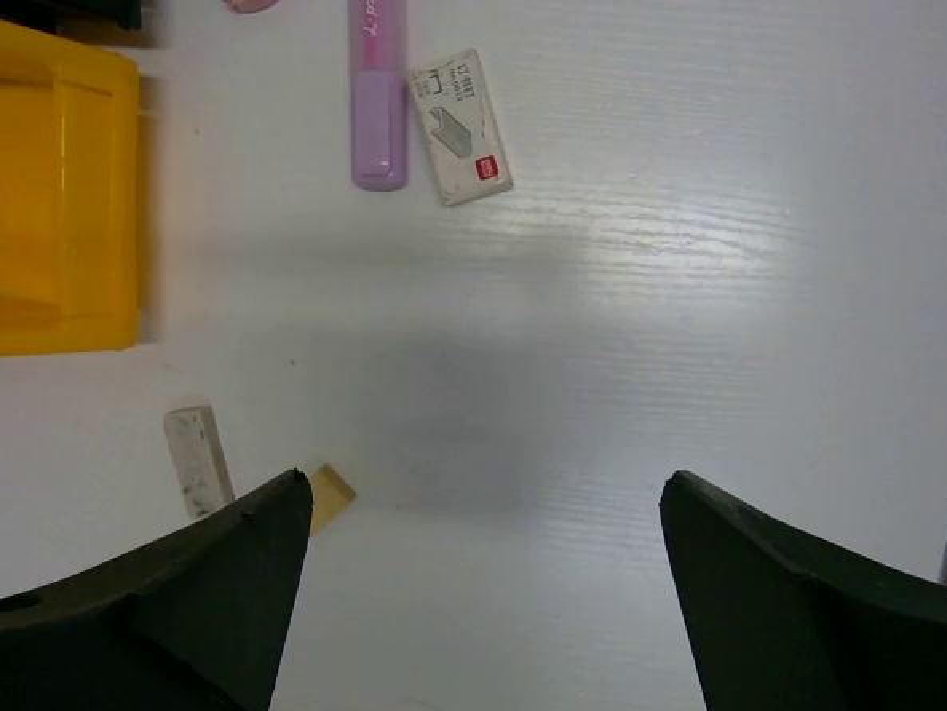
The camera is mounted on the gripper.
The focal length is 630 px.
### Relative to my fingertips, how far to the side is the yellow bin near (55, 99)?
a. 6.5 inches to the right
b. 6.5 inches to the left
b

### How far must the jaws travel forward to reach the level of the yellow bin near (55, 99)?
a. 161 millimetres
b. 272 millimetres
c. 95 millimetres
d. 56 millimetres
a

